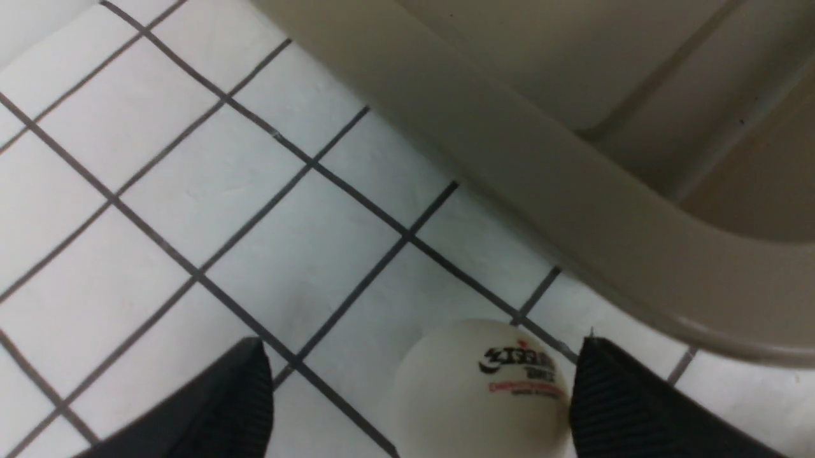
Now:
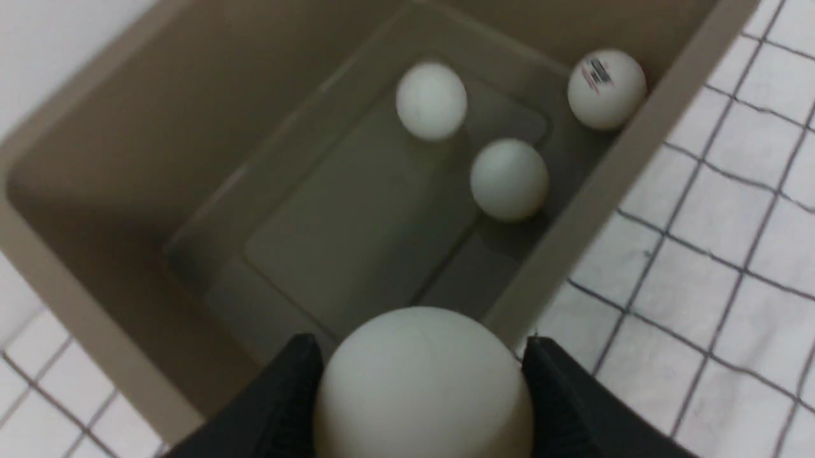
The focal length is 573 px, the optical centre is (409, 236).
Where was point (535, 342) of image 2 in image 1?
on the gripper
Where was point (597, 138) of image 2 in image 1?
out of view
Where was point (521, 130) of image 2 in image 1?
out of view
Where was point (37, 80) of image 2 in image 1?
out of view
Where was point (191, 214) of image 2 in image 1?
out of view
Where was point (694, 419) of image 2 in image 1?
out of view
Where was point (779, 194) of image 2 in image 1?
out of view
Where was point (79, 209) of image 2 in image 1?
out of view
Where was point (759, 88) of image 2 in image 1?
out of view
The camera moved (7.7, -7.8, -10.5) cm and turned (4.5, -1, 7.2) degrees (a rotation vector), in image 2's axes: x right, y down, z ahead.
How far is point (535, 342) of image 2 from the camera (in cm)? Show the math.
Match in image 1: it moves with the camera, so can't triangulate
Depth by eye ≈ 11.2 cm
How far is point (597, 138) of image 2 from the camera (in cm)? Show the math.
Match in image 1: out of view, so can't triangulate
Depth by eye ≈ 33.0 cm
